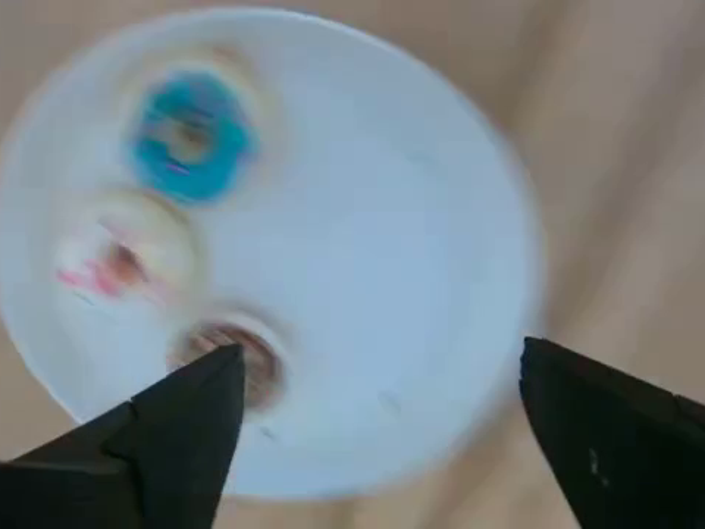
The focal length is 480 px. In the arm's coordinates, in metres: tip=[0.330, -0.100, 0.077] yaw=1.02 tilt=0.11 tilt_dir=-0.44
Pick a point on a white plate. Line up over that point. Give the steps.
White plate: pixel (448, 221)
Going straight down, the gripper lands at: (360, 233)
Offset right in the picture ≈ 0.030 m
Offset up in the picture ≈ 0.006 m
Picture right, in the arm's axes = (cos(yaw), sin(yaw)) = (cos(1.02), sin(1.02)) = (0.523, 0.852)
Picture up, in the arm's axes = (-sin(yaw), cos(yaw)) = (-0.852, 0.523)
Move = offset right · picture right + offset up · picture up = 0.030 · (0.523, 0.852) + 0.006 · (-0.852, 0.523) = (0.011, 0.029) m
New position = tip + move = (0.330, -0.100) + (0.011, 0.029) = (0.341, -0.071) m
Length of the move = √(0.011² + 0.029²) = 0.031 m
Lined up to begin with (within 0.02 m)? 0.031 ≥ 0.02, so no
